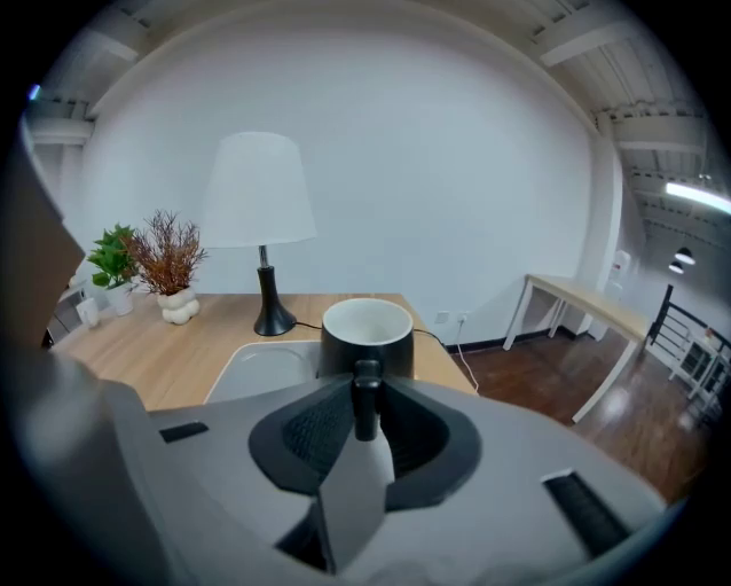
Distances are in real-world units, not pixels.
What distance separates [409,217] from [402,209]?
0.189ft

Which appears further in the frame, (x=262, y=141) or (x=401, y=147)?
(x=401, y=147)

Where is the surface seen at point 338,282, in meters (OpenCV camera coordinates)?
(-0.157, -0.060, 0.999)

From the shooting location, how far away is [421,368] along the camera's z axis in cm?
29.7

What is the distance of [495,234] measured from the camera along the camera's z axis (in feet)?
3.061

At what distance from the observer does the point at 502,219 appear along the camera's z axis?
2.942 ft

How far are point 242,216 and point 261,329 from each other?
0.825 feet

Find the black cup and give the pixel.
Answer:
[367, 334]

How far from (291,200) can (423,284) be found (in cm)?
92.8

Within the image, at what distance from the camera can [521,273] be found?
3.449ft

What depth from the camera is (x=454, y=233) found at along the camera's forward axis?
920 millimetres

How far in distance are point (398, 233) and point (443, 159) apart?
500mm

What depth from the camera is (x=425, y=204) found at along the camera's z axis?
2.803 ft

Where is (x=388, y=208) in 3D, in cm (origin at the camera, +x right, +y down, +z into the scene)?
(12.5, -45.0, 85.6)

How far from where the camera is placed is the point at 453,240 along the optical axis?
3.069 ft

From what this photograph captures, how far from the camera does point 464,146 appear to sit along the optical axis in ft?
2.378

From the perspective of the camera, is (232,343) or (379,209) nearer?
(232,343)

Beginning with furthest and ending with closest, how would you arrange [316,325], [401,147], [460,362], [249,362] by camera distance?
[460,362] → [401,147] → [316,325] → [249,362]
